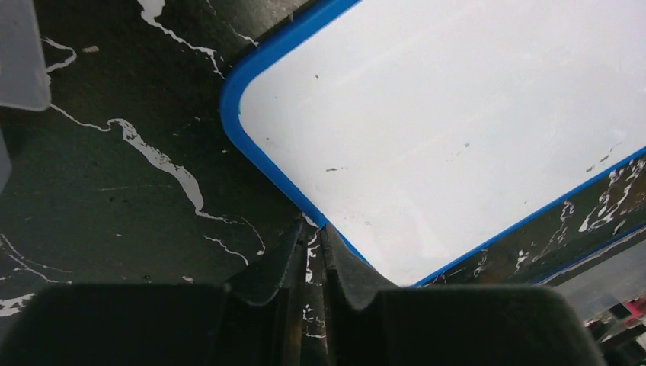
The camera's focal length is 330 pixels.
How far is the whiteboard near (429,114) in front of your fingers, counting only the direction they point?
29mm
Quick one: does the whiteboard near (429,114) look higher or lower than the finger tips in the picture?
higher
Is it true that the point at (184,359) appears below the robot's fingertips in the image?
yes
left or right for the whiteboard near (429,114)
right
